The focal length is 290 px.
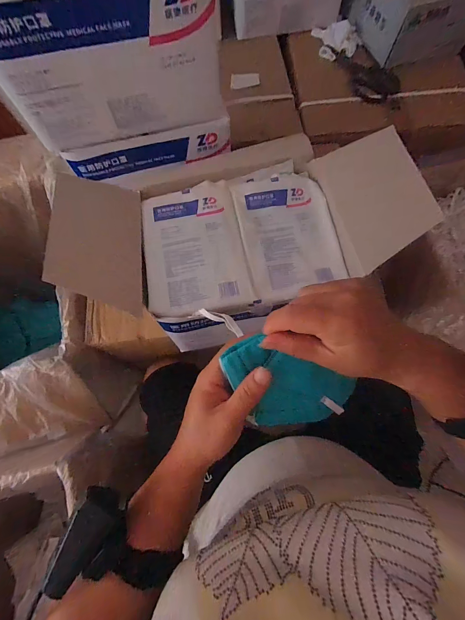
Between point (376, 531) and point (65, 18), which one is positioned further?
point (65, 18)

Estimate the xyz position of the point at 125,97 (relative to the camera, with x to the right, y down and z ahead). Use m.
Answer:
(-0.136, -0.271, 0.364)

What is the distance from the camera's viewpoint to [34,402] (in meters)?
0.516

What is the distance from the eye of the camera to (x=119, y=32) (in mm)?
302

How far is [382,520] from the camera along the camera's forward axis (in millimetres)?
217

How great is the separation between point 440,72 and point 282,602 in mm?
1035

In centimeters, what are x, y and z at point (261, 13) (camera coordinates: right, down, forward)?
(7.3, -73.8, 71.2)

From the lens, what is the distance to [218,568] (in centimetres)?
20.8

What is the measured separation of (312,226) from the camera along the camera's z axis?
0.396 metres

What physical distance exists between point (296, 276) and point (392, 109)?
59.9cm

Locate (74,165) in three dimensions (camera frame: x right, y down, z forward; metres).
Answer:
(-0.241, -0.221, 0.437)

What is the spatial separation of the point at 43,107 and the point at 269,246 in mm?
324

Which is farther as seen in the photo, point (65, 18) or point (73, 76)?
point (73, 76)

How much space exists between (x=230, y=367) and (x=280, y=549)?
0.453ft

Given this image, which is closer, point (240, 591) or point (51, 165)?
point (240, 591)

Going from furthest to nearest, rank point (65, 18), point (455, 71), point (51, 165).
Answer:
point (455, 71) → point (51, 165) → point (65, 18)

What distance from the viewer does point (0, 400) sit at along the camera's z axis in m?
0.508

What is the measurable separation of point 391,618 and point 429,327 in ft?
1.712

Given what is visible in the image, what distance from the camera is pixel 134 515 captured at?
9.89 inches

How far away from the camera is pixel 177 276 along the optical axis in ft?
1.171

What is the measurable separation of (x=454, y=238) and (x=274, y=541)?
721 millimetres

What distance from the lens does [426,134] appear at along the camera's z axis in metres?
0.668

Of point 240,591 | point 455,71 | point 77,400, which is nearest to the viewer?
point 240,591
